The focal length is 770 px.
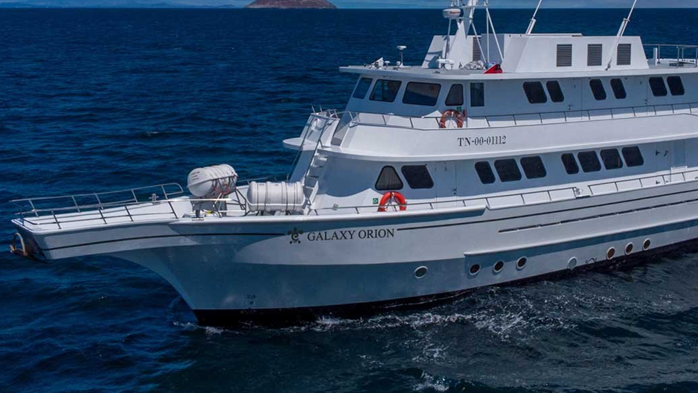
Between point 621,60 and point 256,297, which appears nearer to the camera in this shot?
point 256,297

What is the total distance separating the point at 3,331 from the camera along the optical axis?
18.3m

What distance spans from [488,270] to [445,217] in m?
2.19

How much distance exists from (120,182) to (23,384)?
1376 centimetres

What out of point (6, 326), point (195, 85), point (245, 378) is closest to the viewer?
point (245, 378)

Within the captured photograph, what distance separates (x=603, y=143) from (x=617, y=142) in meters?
0.45

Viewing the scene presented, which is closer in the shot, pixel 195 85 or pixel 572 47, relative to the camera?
pixel 572 47

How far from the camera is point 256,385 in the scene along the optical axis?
15.6 metres

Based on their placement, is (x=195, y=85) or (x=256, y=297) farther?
(x=195, y=85)

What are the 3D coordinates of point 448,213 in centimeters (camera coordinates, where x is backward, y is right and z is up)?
(-1744, 229, -38)

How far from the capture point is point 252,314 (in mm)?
17598

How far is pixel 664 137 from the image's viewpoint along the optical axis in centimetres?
2072

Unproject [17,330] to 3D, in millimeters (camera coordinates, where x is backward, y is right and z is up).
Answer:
(-18403, -7548, -3045)

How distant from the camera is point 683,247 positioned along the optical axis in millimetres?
21561

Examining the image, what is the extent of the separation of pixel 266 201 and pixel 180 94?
119 feet

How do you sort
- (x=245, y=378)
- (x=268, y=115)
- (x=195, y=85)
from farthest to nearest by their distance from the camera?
1. (x=195, y=85)
2. (x=268, y=115)
3. (x=245, y=378)

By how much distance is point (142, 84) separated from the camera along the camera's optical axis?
56.3 meters

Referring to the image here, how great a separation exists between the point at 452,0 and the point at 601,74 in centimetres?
447

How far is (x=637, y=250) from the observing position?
20799 millimetres

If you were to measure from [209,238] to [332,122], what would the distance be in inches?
195

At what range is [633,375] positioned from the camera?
15.4 metres

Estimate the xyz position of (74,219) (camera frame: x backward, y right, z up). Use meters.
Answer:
(-16.57, -5.68, -0.46)

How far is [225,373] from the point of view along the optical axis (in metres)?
16.0
